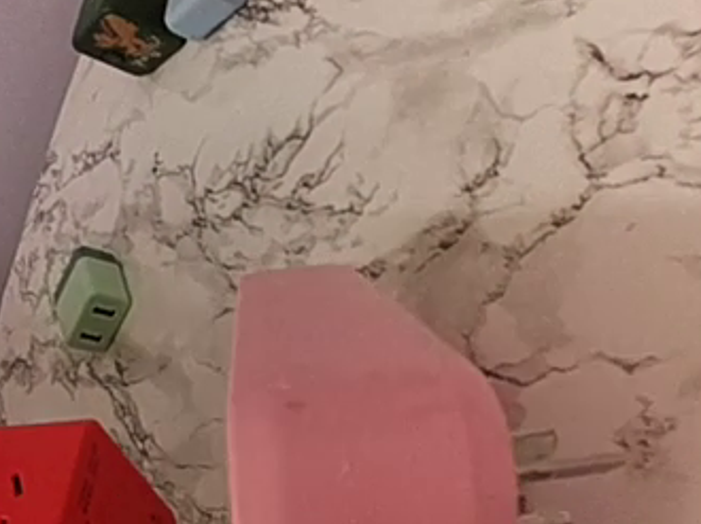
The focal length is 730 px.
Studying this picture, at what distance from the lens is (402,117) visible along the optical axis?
0.837 feet

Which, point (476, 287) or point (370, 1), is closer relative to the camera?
point (476, 287)

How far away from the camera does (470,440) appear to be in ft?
0.244

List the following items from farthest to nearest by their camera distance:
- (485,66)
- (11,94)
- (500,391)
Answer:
(11,94), (485,66), (500,391)

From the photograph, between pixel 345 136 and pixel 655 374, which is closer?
pixel 655 374

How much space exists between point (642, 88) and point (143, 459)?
0.266 meters

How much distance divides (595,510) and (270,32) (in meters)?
0.269

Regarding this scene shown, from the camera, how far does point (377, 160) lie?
0.849ft

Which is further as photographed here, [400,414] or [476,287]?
[476,287]

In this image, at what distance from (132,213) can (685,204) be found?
1.044ft

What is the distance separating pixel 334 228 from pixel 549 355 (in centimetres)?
10.6

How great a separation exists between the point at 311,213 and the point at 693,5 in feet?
0.517

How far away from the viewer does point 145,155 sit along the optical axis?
421 millimetres

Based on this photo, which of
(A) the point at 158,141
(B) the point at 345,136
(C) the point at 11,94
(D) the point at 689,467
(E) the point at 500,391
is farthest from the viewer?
(C) the point at 11,94

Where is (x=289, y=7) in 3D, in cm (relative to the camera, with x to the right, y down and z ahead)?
(-2.9, -12.3, 34.0)

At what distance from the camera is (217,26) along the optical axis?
394mm

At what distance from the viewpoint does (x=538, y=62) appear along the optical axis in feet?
0.704

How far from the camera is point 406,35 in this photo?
10.48 inches

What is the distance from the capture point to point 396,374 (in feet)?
0.270

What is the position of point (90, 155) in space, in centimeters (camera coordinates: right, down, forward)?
(-18.6, -7.7, 49.9)

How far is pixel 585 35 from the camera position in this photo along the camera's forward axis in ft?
0.666

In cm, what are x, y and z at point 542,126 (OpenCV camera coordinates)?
(5.6, -4.0, 20.6)

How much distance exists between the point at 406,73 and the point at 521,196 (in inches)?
3.09
